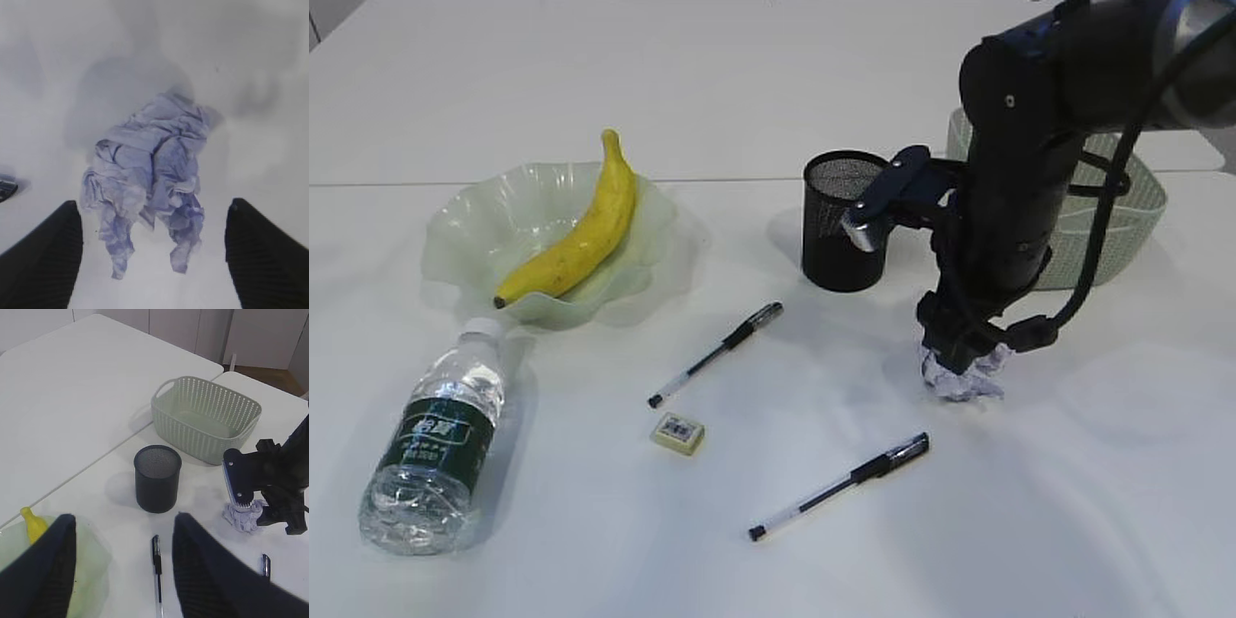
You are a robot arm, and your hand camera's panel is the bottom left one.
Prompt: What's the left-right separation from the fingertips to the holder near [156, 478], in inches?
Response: 2.3 in right to line up with the holder near [156, 478].

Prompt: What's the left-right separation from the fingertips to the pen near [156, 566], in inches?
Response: 2.3 in right to line up with the pen near [156, 566].

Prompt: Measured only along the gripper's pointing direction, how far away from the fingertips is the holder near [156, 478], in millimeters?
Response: Something like 372 mm.

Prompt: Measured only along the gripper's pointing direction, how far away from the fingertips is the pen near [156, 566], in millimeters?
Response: Around 316 mm forward.

